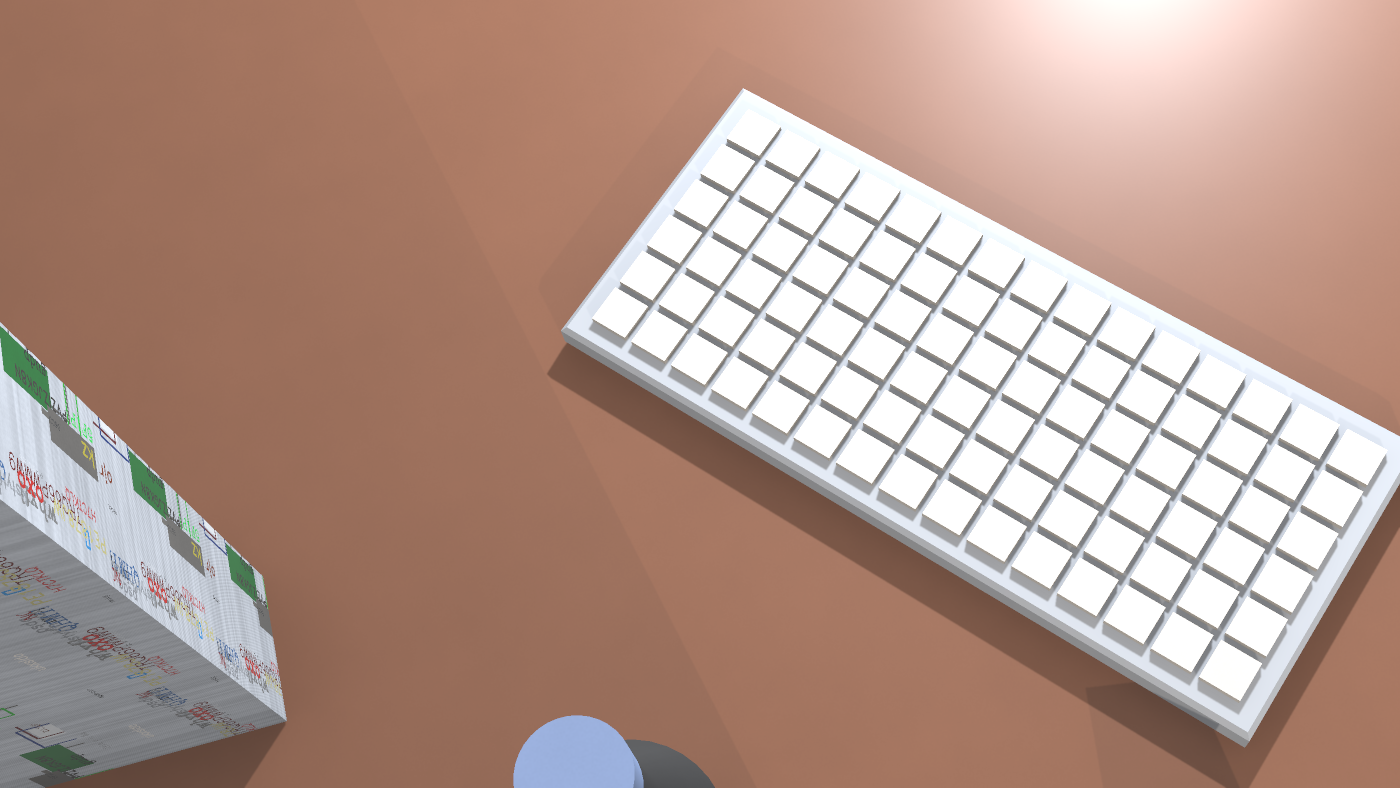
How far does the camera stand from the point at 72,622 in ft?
1.910

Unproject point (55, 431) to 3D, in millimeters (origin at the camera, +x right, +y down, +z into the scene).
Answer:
(-185, 11, 552)

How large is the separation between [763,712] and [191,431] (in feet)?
0.851

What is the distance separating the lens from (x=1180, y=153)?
77.6 centimetres

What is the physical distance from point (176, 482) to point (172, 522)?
0.414 feet

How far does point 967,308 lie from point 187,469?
31.6 cm

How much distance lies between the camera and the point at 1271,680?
2.218 ft

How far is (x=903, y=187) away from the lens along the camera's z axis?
767 mm

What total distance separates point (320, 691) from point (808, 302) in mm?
239

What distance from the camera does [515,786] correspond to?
46.9 centimetres

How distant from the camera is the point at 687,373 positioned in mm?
742

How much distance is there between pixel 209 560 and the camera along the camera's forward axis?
0.676 metres

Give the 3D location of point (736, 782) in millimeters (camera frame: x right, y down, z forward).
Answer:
(13, 141, 696)

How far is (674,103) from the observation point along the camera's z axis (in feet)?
2.658

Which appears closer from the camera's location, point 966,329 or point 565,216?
point 966,329

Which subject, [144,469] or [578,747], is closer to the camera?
[578,747]

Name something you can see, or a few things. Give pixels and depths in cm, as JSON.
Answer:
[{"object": "keyboard", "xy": [997, 409], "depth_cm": 72.3}]

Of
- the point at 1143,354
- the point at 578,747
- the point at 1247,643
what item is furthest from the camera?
the point at 1143,354
